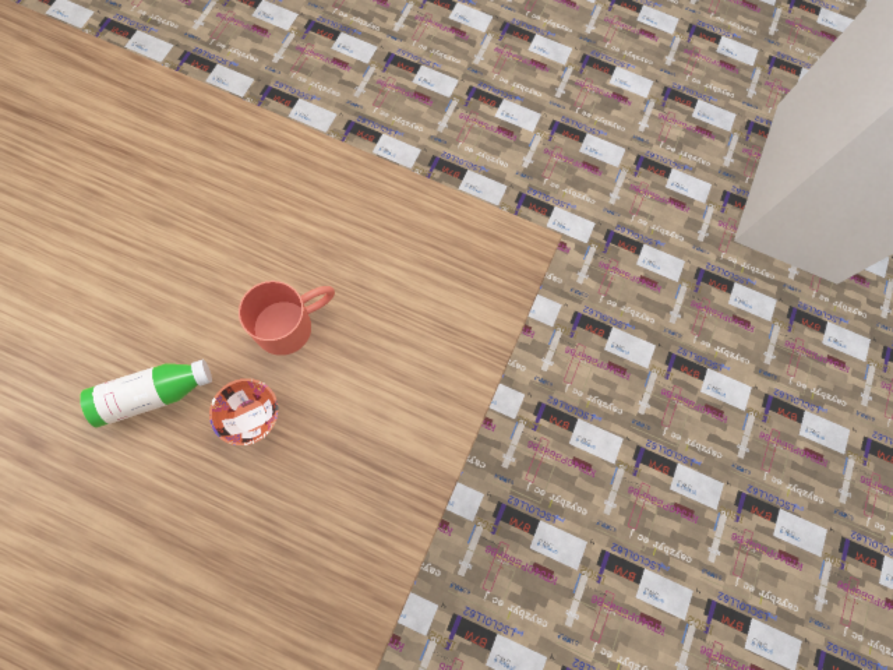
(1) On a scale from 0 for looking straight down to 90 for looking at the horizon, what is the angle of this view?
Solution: 17°.
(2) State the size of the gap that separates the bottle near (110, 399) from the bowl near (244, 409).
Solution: 2 centimeters.
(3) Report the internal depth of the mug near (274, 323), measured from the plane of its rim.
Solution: 7 centimeters.
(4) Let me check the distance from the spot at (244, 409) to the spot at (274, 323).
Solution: 12 centimeters.
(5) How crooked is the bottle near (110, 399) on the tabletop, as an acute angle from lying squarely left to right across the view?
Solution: 20°.
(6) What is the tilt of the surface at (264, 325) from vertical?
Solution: 89°.
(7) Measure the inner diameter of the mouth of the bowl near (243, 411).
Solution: 8 centimeters.
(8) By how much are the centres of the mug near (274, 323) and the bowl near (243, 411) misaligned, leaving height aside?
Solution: 12 centimeters.
